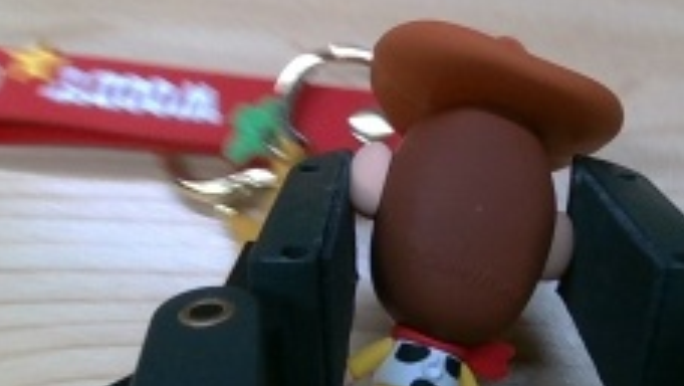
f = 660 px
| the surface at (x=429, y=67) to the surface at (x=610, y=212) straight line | 1 inch |
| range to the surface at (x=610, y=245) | 3 inches |
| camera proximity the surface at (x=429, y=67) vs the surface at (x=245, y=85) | the surface at (x=429, y=67) |
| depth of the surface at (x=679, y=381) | 3 inches |
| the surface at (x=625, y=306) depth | 3 inches |
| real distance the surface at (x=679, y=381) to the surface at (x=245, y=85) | 4 inches |
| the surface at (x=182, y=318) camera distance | 3 inches |
